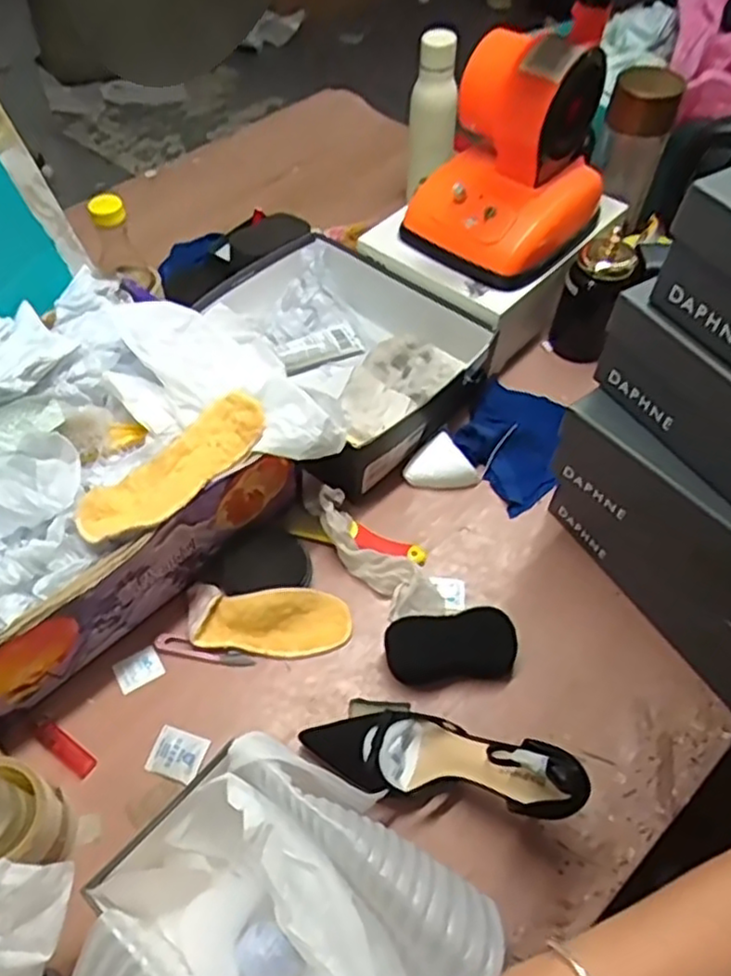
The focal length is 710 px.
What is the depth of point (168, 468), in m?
0.648
